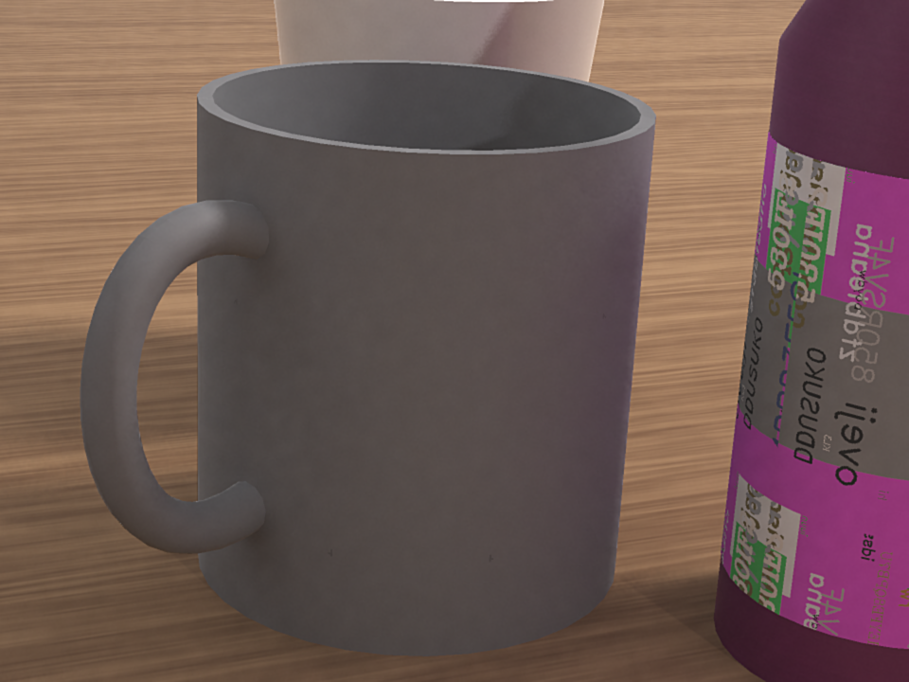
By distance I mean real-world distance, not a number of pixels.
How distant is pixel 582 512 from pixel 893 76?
4.16 inches

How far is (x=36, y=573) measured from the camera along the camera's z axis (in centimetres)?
34.7

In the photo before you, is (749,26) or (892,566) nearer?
(892,566)

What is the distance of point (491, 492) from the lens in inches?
12.38

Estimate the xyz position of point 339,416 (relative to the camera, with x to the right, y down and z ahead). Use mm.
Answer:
(-21, 14, 309)

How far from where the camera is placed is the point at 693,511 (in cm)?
39.2

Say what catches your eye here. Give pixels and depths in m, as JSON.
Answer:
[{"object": "mug", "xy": [393, 350], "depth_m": 0.302}]

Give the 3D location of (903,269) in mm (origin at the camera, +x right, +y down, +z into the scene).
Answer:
(76, -12, 283)

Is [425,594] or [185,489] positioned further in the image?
[185,489]

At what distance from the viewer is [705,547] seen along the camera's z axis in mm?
374

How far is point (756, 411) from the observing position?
0.314 metres

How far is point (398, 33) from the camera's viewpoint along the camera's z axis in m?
0.392

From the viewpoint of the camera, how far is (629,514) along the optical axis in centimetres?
38.8

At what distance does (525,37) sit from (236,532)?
0.146 meters

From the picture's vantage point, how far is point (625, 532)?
379mm

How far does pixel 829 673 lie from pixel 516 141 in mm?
135

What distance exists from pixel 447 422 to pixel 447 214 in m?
0.040

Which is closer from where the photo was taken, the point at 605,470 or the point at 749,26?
the point at 605,470
